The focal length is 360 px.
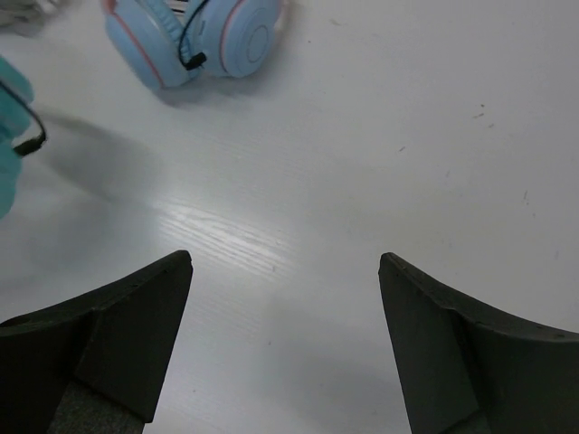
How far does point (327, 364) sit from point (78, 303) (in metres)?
0.240

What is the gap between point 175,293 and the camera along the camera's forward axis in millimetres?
131

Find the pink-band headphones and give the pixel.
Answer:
(225,37)

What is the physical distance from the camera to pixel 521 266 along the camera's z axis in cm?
30.2

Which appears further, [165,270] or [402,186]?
[402,186]

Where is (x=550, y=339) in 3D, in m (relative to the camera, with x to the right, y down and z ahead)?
(0.044, 0.022, 0.061)

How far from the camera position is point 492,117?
33.2 cm

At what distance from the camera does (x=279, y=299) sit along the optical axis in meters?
0.305

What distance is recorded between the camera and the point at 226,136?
340 millimetres

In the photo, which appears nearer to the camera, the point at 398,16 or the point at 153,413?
the point at 153,413

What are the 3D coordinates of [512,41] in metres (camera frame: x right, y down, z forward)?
(0.213, -0.172, 0.348)

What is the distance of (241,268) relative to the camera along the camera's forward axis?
312 mm

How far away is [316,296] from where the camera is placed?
0.998 ft

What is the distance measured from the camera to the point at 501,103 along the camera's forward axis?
1.098 ft

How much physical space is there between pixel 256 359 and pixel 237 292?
0.058 metres

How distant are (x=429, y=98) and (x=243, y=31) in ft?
0.596

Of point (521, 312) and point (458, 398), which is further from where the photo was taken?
point (521, 312)

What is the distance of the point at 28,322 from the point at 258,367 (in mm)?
244
